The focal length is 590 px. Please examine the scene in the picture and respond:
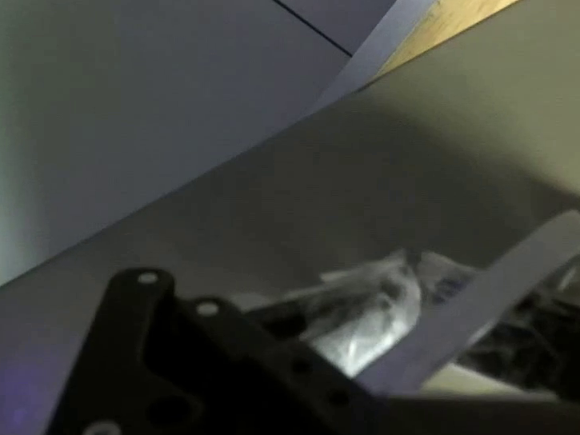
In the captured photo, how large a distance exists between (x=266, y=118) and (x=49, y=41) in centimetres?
29.1

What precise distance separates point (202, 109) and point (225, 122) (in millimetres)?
27

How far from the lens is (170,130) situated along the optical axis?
501mm

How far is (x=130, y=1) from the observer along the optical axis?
0.557 metres

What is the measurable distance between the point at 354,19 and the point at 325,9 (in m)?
0.027

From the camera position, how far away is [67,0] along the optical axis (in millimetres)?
601

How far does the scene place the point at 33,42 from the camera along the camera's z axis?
61.4 centimetres

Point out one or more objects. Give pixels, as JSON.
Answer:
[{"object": "metal handle", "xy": [502, 285]}]

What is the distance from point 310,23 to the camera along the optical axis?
0.457 meters

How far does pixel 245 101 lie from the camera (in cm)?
47.1

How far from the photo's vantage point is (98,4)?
577 millimetres

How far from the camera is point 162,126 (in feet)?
1.663

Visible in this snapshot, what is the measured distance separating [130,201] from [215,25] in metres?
0.167

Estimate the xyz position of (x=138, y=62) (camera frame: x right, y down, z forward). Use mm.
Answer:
(-139, -142, 535)

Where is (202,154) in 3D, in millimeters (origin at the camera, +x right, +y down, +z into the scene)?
(-72, -52, 481)
